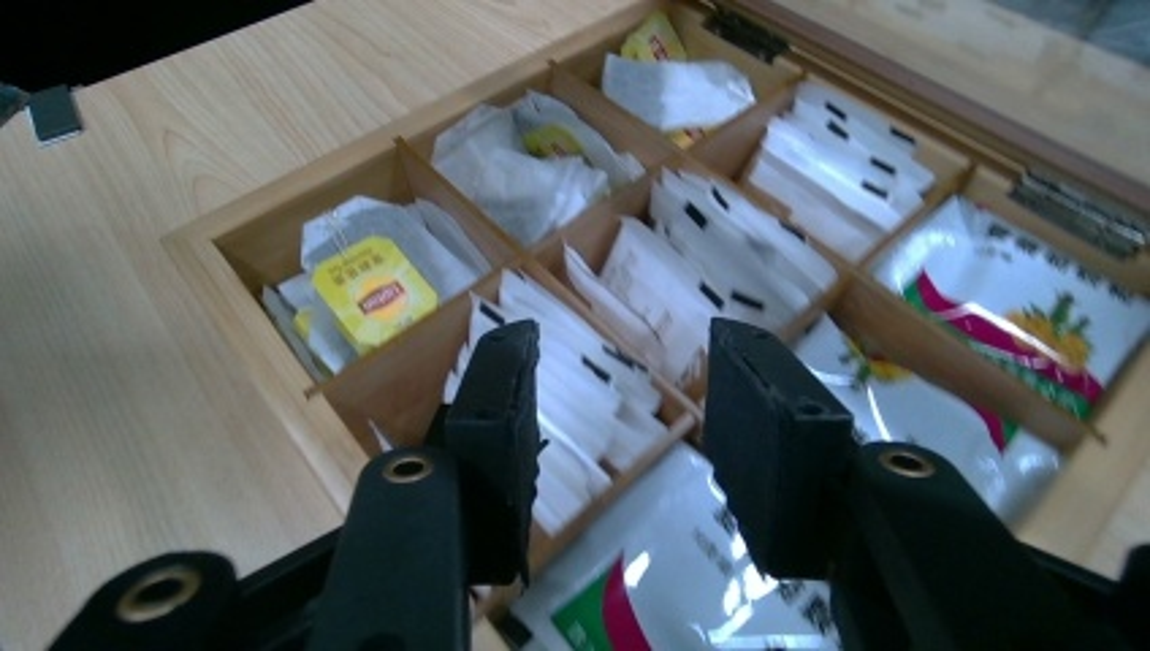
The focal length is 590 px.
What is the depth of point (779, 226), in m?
0.179
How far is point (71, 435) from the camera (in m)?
0.224
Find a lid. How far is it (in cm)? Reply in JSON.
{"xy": [1032, 66], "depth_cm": 18.5}
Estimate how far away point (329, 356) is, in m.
0.176
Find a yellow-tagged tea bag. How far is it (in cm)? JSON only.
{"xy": [372, 288], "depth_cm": 17.9}
